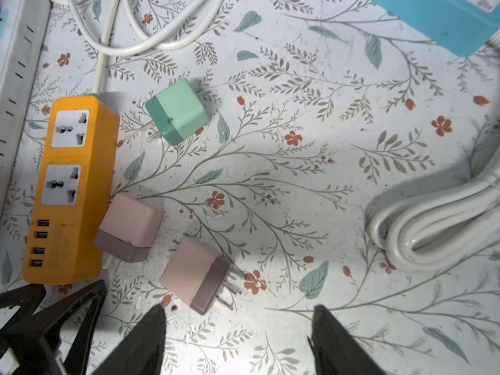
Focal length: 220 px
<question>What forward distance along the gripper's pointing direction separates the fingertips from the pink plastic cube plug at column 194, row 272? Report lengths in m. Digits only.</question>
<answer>0.066</answer>
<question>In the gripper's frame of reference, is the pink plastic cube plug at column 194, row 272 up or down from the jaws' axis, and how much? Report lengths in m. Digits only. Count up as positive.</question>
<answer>-0.041</answer>
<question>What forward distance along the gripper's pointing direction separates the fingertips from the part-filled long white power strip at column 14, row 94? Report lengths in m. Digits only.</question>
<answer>0.193</answer>
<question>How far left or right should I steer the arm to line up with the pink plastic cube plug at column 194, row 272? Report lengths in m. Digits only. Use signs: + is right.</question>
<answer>-0.037</answer>
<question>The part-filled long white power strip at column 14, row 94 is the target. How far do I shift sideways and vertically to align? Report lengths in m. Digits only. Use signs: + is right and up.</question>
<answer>[-0.247, 0.070]</answer>
